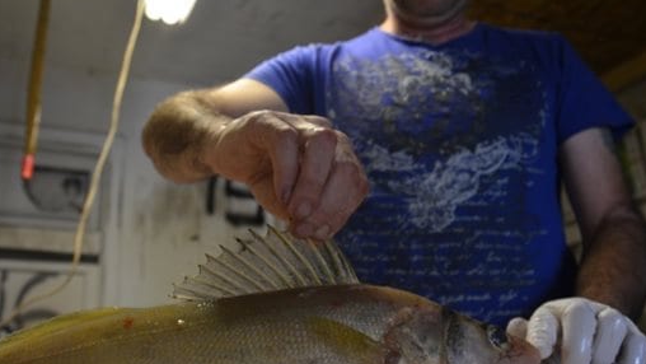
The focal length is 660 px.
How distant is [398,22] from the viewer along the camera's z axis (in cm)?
153

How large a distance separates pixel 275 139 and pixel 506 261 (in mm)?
627

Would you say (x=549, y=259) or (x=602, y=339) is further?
(x=549, y=259)

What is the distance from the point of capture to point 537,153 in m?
1.26

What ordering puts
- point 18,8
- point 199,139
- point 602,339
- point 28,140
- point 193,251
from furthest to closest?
point 193,251 → point 18,8 → point 28,140 → point 199,139 → point 602,339

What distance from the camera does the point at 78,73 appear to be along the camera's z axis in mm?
3402

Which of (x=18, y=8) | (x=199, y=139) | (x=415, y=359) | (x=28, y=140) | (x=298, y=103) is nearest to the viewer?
(x=415, y=359)

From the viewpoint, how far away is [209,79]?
3.56 metres

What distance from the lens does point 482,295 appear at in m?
1.14

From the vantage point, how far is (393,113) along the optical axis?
1.29 metres

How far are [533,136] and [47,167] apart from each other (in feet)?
8.78

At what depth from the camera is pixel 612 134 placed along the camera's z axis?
1.38 metres

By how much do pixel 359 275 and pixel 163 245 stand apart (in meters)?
2.37

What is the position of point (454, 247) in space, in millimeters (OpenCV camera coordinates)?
(231, 115, 1168)

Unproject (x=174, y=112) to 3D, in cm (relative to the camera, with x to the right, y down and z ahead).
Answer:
(-26, -12, 116)

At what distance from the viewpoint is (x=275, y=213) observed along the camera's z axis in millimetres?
789

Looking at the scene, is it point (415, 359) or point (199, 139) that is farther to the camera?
point (199, 139)

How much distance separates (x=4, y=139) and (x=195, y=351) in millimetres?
2950

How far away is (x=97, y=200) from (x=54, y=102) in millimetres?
550

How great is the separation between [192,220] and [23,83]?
1096 millimetres

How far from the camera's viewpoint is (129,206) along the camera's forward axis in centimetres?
335

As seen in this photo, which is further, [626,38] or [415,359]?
[626,38]

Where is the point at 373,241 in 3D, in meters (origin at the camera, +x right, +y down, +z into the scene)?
(0.09, 0.11, 1.18)
